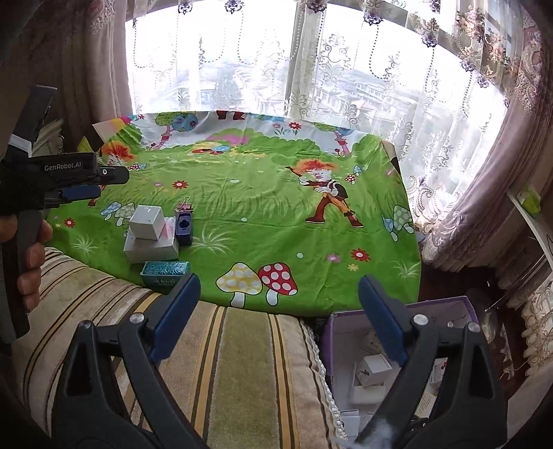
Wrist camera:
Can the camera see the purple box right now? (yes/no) yes
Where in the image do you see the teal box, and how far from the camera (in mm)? (166,272), 247 mm
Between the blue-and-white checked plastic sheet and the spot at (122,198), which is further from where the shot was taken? not visible
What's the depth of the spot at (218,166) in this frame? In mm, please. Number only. 507
